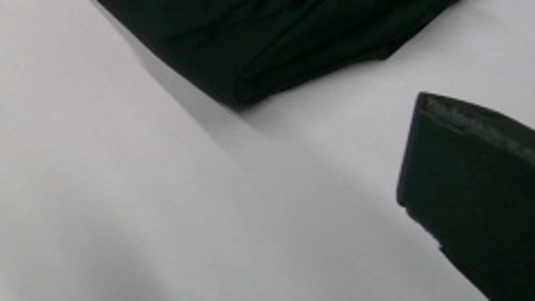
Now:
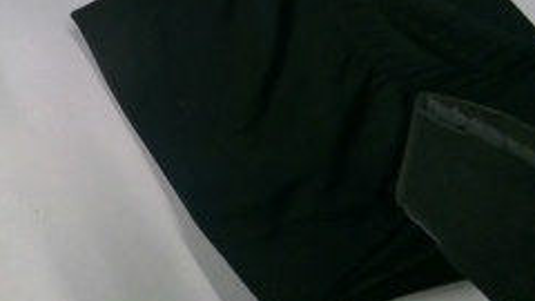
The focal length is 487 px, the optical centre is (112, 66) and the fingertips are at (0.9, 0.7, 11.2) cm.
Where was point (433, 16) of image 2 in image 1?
out of view
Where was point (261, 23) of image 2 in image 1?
out of view
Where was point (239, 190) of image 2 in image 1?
[185, 19]
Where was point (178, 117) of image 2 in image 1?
out of view
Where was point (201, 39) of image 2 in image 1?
out of view
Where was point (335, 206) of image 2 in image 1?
[259, 14]
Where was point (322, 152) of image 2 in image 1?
out of view
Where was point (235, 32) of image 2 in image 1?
out of view
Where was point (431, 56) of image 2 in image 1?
out of view
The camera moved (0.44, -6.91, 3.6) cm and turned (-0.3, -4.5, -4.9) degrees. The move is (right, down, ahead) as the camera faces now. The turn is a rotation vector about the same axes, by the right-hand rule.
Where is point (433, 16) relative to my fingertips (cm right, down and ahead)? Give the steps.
In image 1: out of view, so can't triangulate
Estimated depth ~ 23.4 cm
Right of the camera ~ 15.6 cm
Down from the camera ~ -2.4 cm
From the fingertips = (right, down, depth) - fingertips = (15.6, -2.4, 23.4) - (0.9, 0.7, 11.2) = (14.7, -3.1, 12.2) cm
Is that point where the fingertips would close? no
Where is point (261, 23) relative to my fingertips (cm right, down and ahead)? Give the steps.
In image 1: out of view, so can't triangulate
Estimated depth ~ 25.6 cm
Right of the camera = (x - centre x) * depth / focal length = (261 - 112) * 25.6 / 487 = 7.8 cm
Down from the camera = (y - centre y) * depth / focal length = (23 - 66) * 25.6 / 487 = -2.3 cm
From the fingertips = (right, down, depth) - fingertips = (7.8, -2.3, 25.6) - (0.9, 0.7, 11.2) = (6.9, -3.0, 14.4) cm
Is that point where the fingertips would close? no
